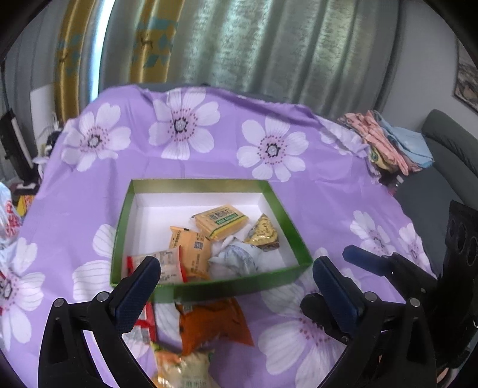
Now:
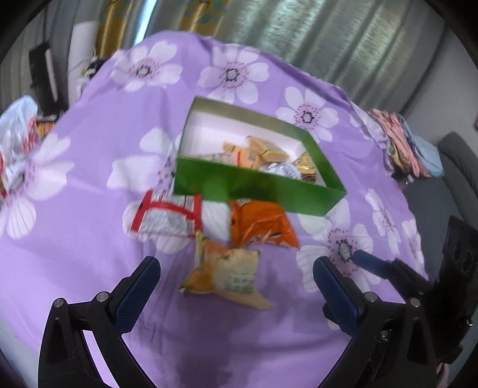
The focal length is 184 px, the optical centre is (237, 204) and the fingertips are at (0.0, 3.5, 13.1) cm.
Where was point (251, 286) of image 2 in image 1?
[204, 386]
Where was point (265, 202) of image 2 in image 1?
[213, 303]
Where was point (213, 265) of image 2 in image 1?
[166, 373]
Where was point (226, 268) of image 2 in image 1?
[178, 374]
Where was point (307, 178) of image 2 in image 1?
[268, 247]
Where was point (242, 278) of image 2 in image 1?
[194, 381]
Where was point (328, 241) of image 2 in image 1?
[299, 312]
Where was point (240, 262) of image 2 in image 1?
[191, 366]
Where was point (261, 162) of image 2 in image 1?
[212, 243]
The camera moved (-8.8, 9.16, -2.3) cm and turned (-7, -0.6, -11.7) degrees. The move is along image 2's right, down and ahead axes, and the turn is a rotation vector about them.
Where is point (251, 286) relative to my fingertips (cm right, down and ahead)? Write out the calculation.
Same point in image 1: (204, 386)
Lens distortion: too large to triangulate
Depth by eye ≈ 17.1 cm
Right of the camera ≈ 1.4 cm
Down from the camera ≈ 8.2 cm
From the fingertips = (right, down, depth) − fingertips = (1.4, 8.2, 17.1) − (0.0, 3.5, 13.1) = (1.4, 4.7, 4.0) cm
Would closing now pinch that exact spot? no
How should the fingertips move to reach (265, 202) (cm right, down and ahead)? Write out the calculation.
Same point in image 1: (213, 303)
Lens distortion: too large to triangulate
Depth by eye ≈ 21.7 cm
Right of the camera = (x − centre x) × depth / focal length = (265 − 237) × 21.7 / 184 = 3.3 cm
Down from the camera = (y − centre y) × depth / focal length = (202 − 204) × 21.7 / 184 = -0.2 cm
From the fingertips = (right, down, depth) − fingertips = (3.3, -0.2, 21.7) − (0.0, 3.5, 13.1) = (3.3, -3.7, 8.6) cm
Would closing now pinch that exact spot? no
